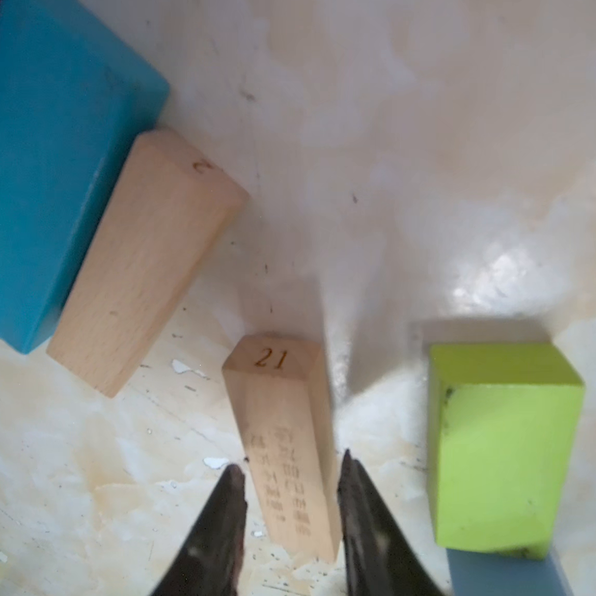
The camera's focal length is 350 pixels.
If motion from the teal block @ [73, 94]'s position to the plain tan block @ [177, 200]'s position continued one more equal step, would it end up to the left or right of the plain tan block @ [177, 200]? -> Right.
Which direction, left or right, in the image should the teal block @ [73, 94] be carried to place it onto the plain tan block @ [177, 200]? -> Right.
